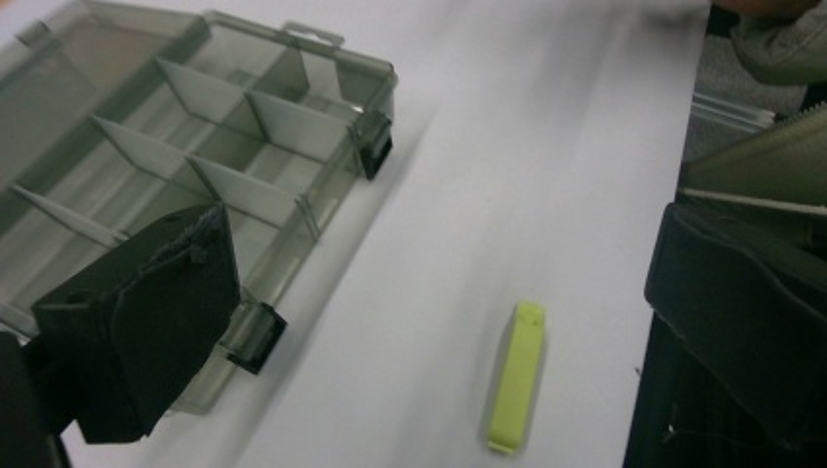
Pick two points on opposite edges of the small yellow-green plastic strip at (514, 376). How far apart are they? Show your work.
True span ≈ 1.3 cm
Endpoints: (502, 374), (532, 381)
Apparent span = √((532 - 502)² + (381 - 374)²) = 31 px
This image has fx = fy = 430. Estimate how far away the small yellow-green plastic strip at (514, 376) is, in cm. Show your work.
Depth = focal length · true span / apparent span = 430 · 1.3 / 31 = 18.0 cm
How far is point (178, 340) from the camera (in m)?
0.062
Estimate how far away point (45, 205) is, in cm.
19.7
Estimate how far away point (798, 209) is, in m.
0.233
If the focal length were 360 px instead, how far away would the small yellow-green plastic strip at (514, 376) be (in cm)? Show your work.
Depth = focal length · true span / apparent span = 360 · 1.3 / 31 = 15.1 cm
